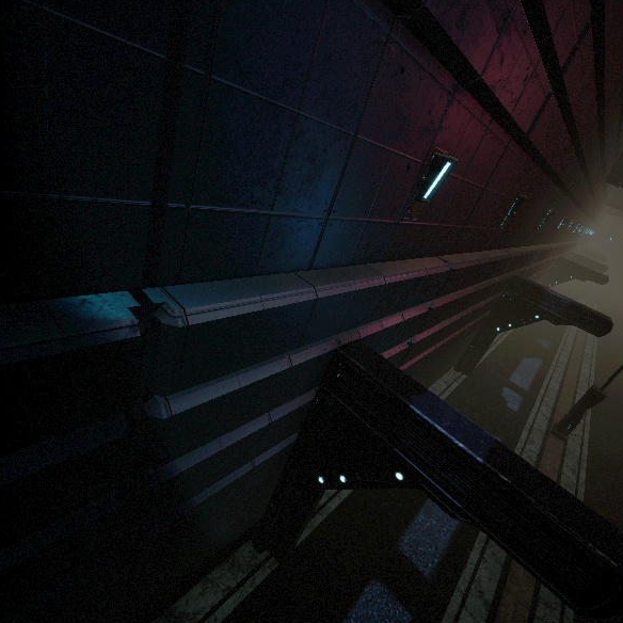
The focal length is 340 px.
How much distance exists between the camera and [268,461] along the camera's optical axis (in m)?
5.15

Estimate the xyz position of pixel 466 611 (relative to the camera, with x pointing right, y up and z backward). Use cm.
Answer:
(319, -616, -704)

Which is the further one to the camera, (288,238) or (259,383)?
(259,383)

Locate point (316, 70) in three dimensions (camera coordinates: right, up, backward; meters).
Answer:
(0.03, 1.68, -2.38)

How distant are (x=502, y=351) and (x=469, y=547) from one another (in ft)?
45.5

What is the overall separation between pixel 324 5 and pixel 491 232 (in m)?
7.48

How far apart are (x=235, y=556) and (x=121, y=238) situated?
6.85 metres

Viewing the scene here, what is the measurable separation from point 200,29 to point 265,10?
44 centimetres

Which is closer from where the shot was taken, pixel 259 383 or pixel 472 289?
pixel 259 383

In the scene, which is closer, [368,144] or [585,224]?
[368,144]

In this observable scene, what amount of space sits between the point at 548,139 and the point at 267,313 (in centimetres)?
718

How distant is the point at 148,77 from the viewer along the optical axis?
171 cm

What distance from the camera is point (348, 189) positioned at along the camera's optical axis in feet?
11.0

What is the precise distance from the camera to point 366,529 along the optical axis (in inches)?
310

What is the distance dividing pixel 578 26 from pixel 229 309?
20.6 ft

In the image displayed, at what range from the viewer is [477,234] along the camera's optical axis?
7526mm

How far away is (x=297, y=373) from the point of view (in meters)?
4.25

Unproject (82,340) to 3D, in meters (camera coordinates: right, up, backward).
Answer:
(-1.35, -0.17, -2.01)

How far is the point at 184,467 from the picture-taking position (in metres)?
3.56

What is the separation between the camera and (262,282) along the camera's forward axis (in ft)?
10.9

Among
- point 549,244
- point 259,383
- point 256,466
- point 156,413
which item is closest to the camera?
point 156,413

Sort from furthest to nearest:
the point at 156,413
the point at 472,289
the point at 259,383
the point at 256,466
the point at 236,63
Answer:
the point at 472,289 → the point at 256,466 → the point at 259,383 → the point at 156,413 → the point at 236,63

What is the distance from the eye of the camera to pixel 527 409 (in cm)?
1490
